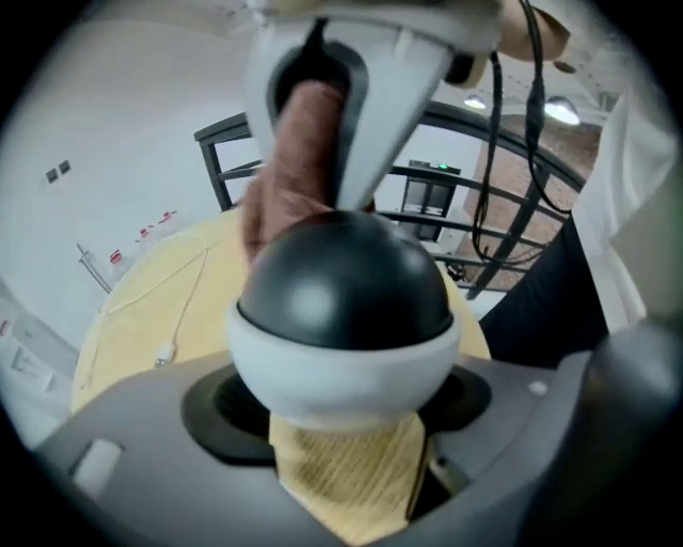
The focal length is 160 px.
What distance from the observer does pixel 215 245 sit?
19.7cm

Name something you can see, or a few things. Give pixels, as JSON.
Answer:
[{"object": "cloth", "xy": [304, 161]}]

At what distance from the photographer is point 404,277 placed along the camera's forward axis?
0.208 feet

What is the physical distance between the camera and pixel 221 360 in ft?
0.260

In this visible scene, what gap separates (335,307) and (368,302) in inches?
0.50

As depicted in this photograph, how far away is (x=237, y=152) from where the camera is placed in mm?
1602

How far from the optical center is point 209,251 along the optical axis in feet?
0.609

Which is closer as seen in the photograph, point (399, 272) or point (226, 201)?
point (399, 272)

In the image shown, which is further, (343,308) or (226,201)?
(226,201)

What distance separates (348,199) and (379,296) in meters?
0.049

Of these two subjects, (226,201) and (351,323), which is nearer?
(351,323)

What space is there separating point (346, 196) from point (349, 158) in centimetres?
1.8

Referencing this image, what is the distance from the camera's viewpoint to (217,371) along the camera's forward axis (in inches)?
2.71

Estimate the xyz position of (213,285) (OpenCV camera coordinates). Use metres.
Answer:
(-0.135, 0.020, 0.144)

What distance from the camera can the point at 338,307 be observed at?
60 mm

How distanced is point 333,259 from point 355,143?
48mm

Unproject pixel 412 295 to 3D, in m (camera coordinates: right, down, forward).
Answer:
(0.030, 0.012, 0.063)

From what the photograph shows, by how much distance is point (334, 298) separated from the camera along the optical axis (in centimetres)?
6.0
